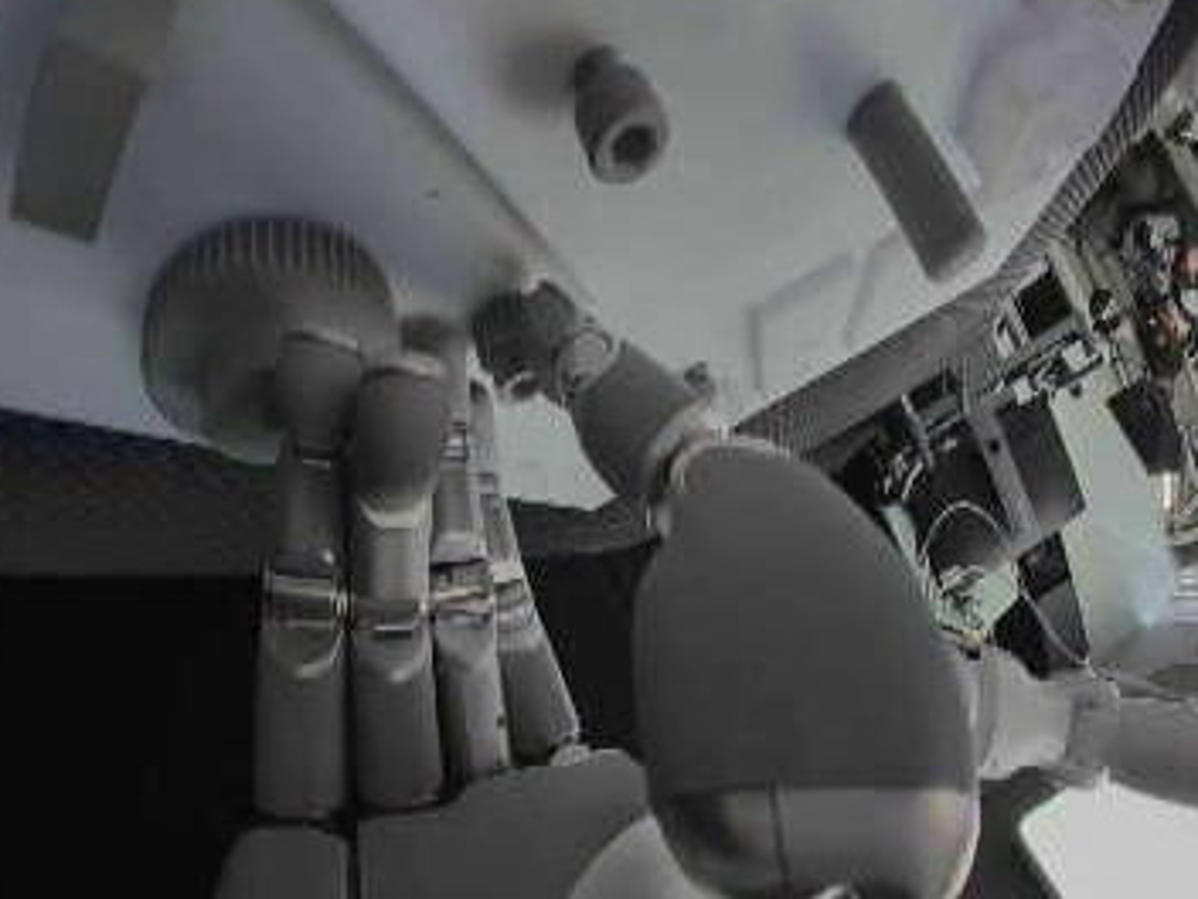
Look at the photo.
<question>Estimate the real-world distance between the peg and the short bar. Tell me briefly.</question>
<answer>It's about 7.3 cm.</answer>
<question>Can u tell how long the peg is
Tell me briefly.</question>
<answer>I'd put the peg at 1.8 cm.</answer>
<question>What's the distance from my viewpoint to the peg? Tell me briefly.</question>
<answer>Its depth is about 5.4 cm.</answer>
